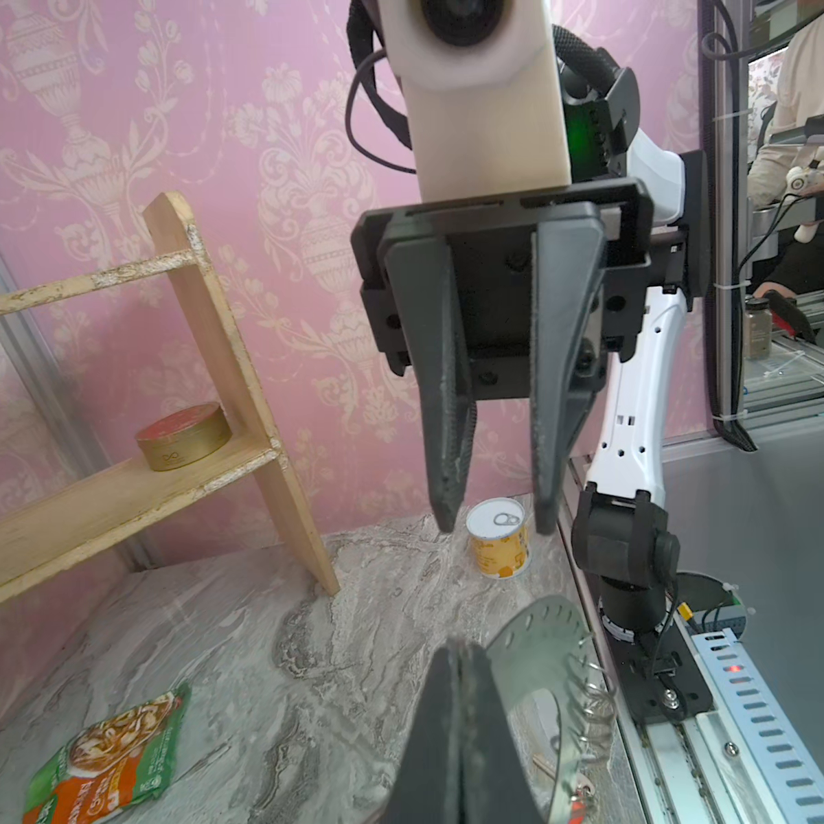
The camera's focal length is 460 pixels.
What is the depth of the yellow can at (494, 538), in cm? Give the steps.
Physical span ~ 7.0 cm
Opposite edges: (469, 541), (526, 536)
Span in pixels = sqrt((526 - 469)**2 + (541 - 536)**2) = 57 px
Depth = focal length * physical span / span in pixels = 460 * 7.0 / 57 = 56.5 cm
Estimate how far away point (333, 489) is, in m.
0.791
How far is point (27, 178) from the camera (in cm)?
61.6
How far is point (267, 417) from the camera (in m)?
0.523
